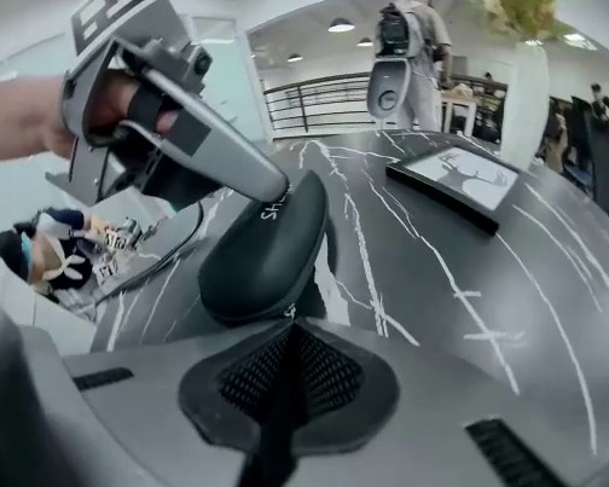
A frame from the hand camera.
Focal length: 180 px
**Depth to the surface at (208, 318), please.
A. 5.0 inches B. 7.7 inches C. 3.2 inches D. 2.1 inches**
A. 5.0 inches

**Is the surface at (266, 302) set back farther from the camera than the surface at (291, 123)?
A. Yes B. No**
B. No

**I want to know how far the surface at (247, 116) is from the camera.
A. 50.8 inches B. 104.2 inches**
B. 104.2 inches

**What's the distance from my viewpoint to the surface at (231, 116)?
A. 57.6 inches B. 154.8 inches C. 94.4 inches**
C. 94.4 inches

**distance from camera to the surface at (394, 300)?
A. 16.1 inches B. 4.6 inches C. 10.6 inches D. 7.0 inches**
B. 4.6 inches

**Estimate depth: the surface at (453, 248).
A. 3.3 inches B. 12.9 inches C. 5.2 inches D. 8.2 inches**
C. 5.2 inches

**If you stretched a string from the surface at (247, 116) straight to the surface at (394, 300), how long would it be?
A. 259.8 inches B. 139.3 inches**
B. 139.3 inches

